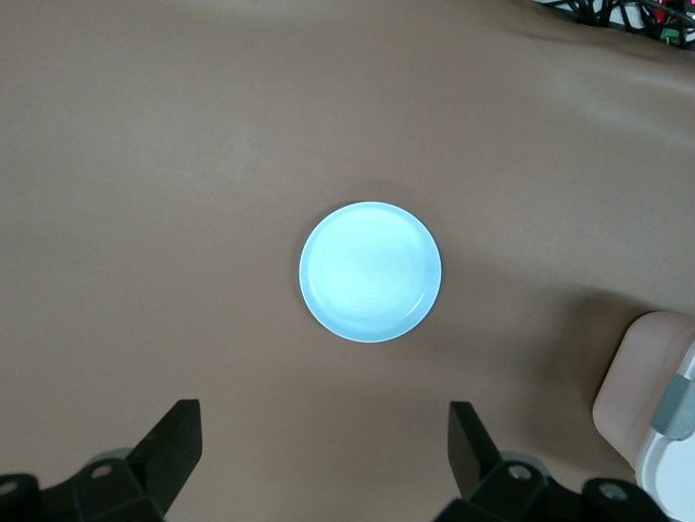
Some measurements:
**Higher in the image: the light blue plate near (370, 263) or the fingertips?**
The light blue plate near (370, 263).

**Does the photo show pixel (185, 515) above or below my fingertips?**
Below.

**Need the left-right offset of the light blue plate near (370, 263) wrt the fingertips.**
36mm to the right.

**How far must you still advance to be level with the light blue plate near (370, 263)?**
406mm.

